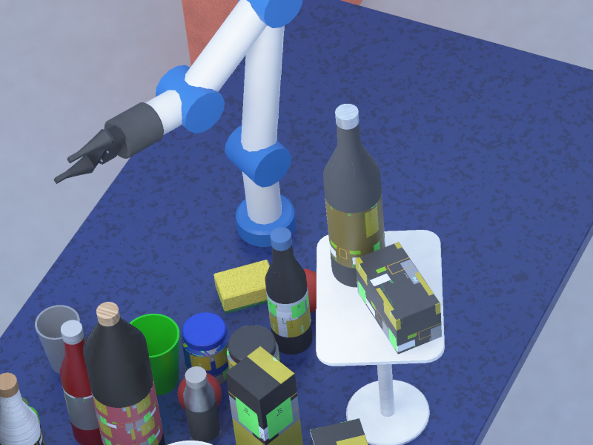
<question>Checking: how far is the sponge at (242, 286) from my camera right now? Don't use digits.</question>
<answer>Three hundred fifty-nine centimetres.</answer>
<question>Checking: how far is the cup at (161, 349) from my camera right now? Don't use digits.</question>
<answer>Three hundred fifty-two centimetres.</answer>
<question>Checking: how far is point (361, 443) from my camera right now? Don't use digits.</question>
<answer>Three hundred sixteen centimetres.</answer>
